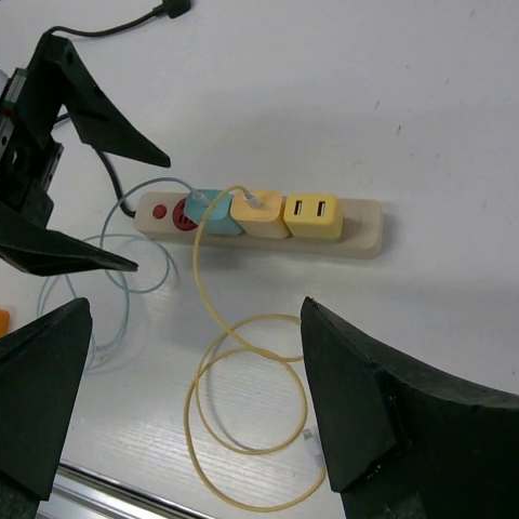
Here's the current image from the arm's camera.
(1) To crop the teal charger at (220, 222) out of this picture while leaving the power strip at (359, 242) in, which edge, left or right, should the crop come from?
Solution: left
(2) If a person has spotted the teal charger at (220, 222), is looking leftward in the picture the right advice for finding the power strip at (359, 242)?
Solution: no
